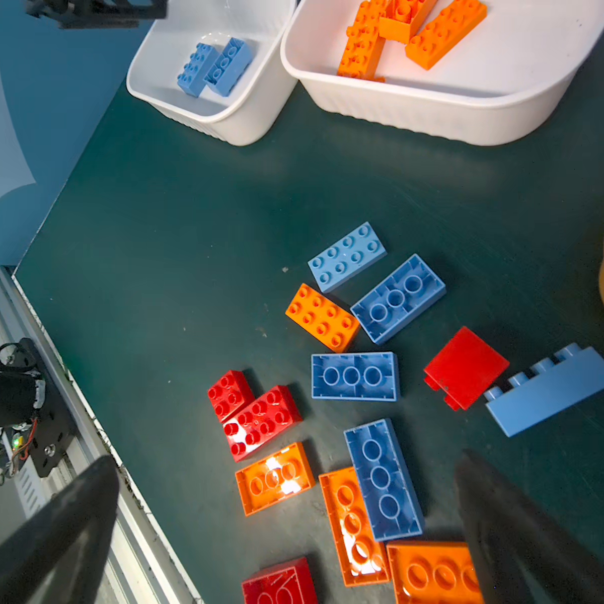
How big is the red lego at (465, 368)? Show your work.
Physical span ~ 3.8 cm
Opposite edges: (444, 391), (487, 345)
Span in the image = sqrt((487 - 444)**2 + (391 - 345)**2) = 63 px
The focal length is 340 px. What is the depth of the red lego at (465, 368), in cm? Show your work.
Distance from the camera = focal length * physical span / span in the image = 340 * 3.8 / 63 = 20.5 cm
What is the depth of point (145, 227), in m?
0.46
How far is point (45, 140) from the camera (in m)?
0.58
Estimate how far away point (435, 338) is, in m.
0.26
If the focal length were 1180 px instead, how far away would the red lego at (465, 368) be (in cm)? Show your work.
Distance from the camera = focal length * physical span / span in the image = 1180 * 3.8 / 63 = 71.2 cm
